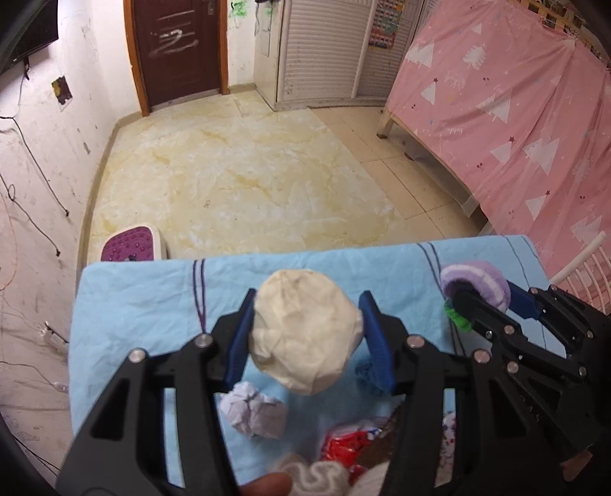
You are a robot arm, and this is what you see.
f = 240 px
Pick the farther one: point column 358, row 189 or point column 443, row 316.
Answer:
point column 358, row 189
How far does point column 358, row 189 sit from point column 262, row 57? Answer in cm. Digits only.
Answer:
147
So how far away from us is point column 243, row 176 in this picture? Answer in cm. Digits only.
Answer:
128
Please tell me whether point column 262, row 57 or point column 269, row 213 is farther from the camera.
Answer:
point column 262, row 57
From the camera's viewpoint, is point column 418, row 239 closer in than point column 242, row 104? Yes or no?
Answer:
yes
